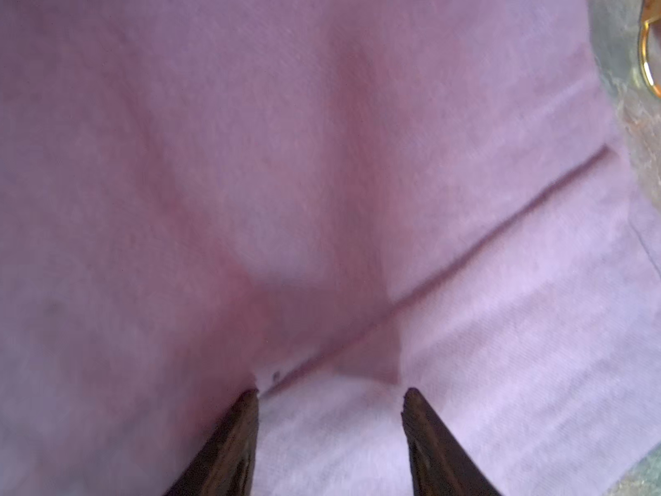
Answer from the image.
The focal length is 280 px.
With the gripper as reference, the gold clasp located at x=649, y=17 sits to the right.
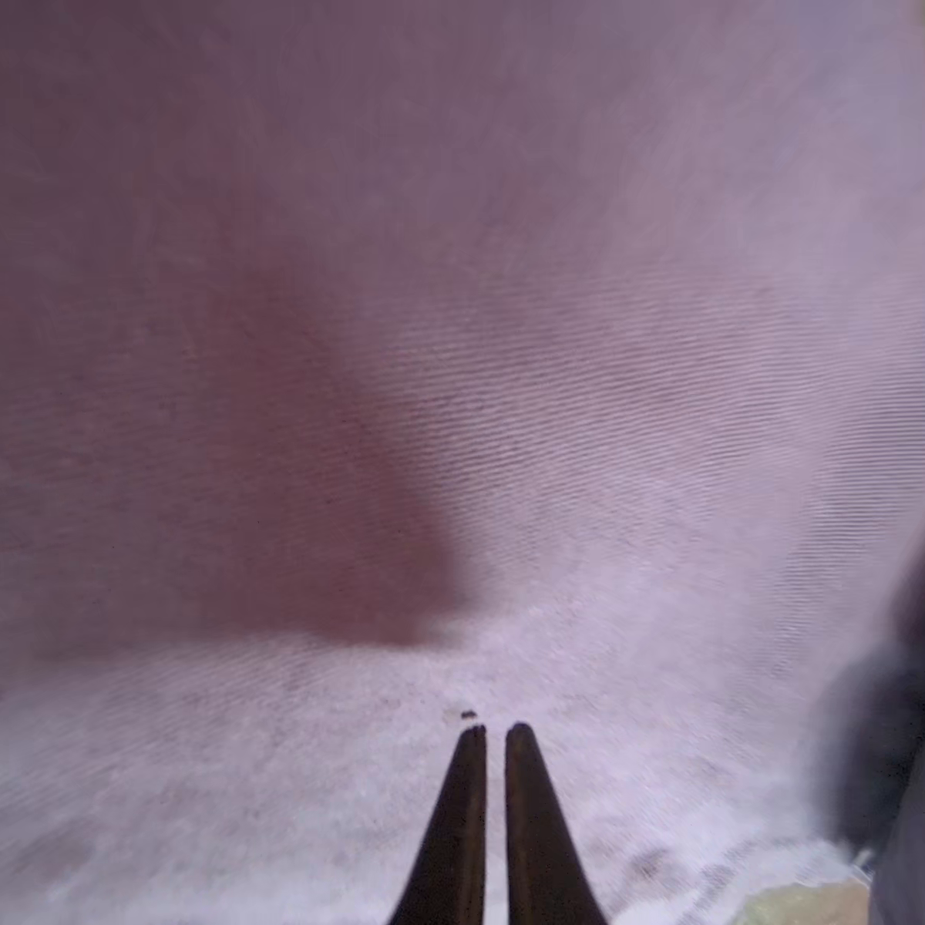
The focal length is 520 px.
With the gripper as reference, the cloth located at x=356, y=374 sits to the left.
